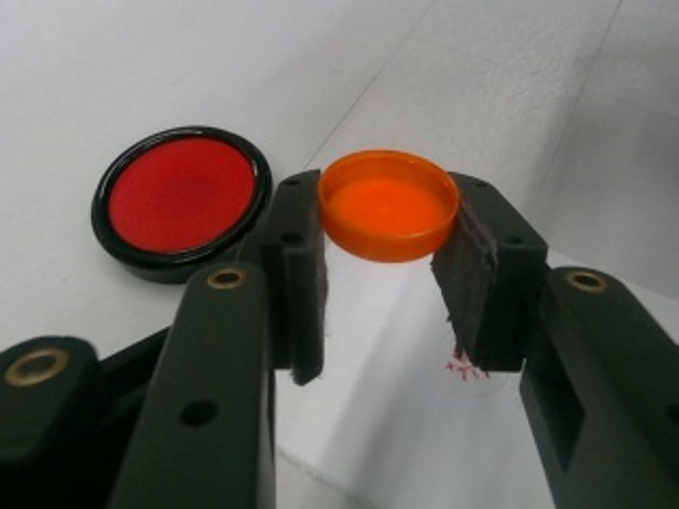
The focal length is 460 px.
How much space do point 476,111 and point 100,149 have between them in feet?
0.56

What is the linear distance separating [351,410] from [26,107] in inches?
8.37

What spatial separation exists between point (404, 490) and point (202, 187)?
0.13 metres

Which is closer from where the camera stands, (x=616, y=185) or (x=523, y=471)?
(x=523, y=471)

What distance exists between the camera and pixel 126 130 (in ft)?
0.70

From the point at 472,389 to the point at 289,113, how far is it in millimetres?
145

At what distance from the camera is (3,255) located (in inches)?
7.13

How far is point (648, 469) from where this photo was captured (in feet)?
0.15

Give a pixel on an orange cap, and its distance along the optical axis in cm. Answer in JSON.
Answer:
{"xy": [389, 202], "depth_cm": 8.5}

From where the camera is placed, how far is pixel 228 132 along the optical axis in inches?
7.54

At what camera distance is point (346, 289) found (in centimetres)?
16.7

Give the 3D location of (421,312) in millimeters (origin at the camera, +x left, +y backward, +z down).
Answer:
(-29, -162, 20)

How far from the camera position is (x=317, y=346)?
0.270 feet

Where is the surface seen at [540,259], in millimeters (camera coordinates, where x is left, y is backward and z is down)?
(-34, -76, 1)

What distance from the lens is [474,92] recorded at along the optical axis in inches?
8.65

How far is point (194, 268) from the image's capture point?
164 millimetres

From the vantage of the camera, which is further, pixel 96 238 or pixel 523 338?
pixel 96 238

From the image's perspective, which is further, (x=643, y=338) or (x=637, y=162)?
(x=637, y=162)
